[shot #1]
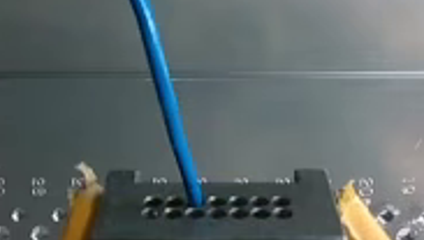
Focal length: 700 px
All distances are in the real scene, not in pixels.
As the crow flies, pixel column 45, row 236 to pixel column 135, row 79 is 9.4 cm.
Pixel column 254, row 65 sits 32.6 cm from the camera.
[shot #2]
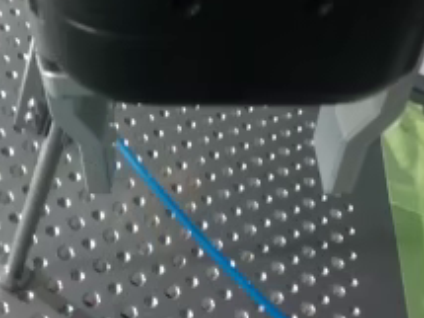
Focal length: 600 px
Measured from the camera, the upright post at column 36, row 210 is 25.0 cm away.
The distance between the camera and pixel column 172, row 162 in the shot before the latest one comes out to 33.9 cm.
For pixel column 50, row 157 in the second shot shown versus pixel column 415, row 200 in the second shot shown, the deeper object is pixel column 415, row 200 in the second shot shown.
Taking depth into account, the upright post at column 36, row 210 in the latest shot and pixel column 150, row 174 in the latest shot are 12.0 cm apart.
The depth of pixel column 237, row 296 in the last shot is 33.3 cm.
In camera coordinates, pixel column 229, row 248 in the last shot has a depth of 35.2 cm.
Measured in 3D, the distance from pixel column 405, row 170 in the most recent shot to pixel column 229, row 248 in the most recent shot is 18.4 cm.
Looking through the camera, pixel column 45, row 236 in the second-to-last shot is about 35.2 cm away.
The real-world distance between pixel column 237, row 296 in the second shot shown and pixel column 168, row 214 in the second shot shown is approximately 6.2 cm.
